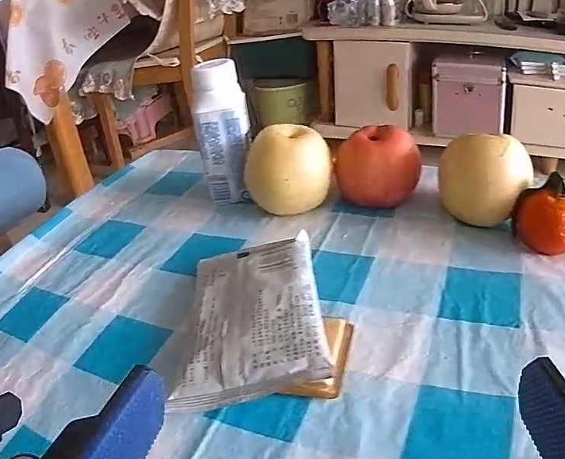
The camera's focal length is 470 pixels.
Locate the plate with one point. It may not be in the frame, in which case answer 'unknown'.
unknown
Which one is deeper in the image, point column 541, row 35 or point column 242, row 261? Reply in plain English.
Of the pair point column 242, row 261 and point column 541, row 35, the one farther out is point column 541, row 35.
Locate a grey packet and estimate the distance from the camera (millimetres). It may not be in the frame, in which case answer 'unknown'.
column 260, row 330, 267 mm
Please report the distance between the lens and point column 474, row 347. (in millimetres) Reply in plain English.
Measured from the camera, point column 474, row 347 is 262 mm away.
